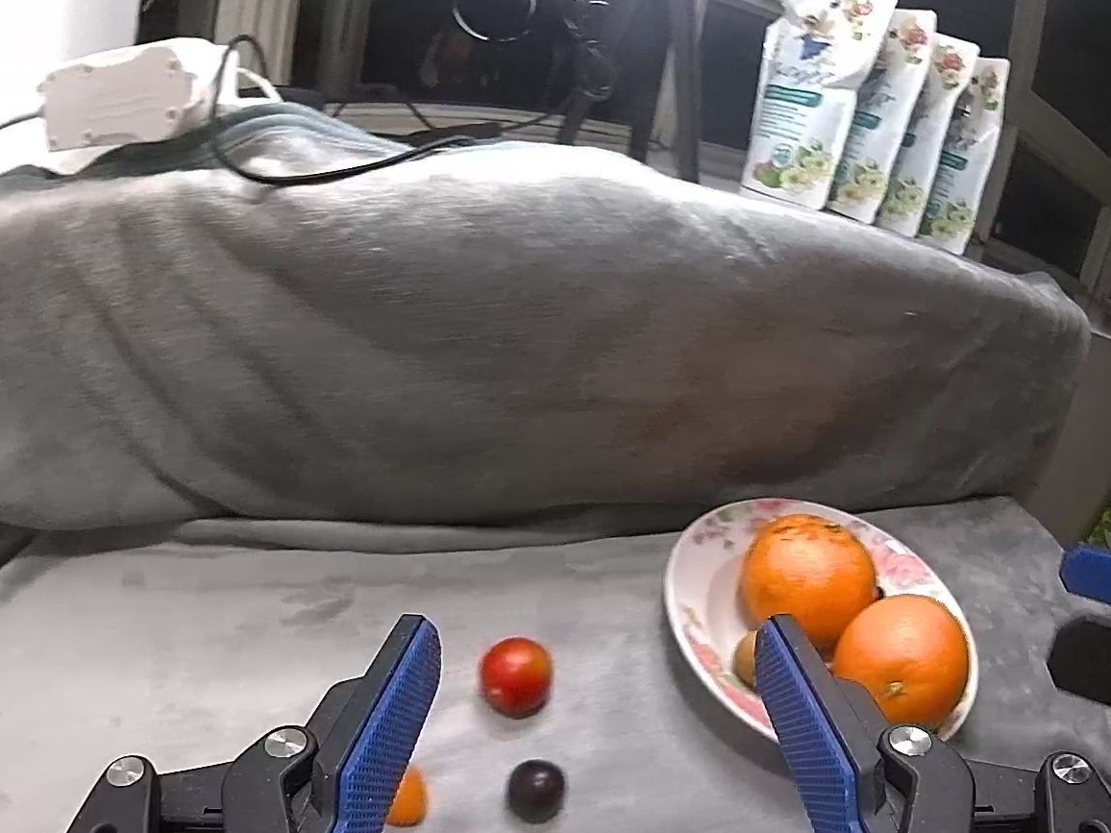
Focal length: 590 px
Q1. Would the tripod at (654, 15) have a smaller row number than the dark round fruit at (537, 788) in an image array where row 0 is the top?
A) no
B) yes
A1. B)

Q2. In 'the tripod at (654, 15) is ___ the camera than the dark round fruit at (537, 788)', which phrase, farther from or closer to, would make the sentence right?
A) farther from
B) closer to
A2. A)

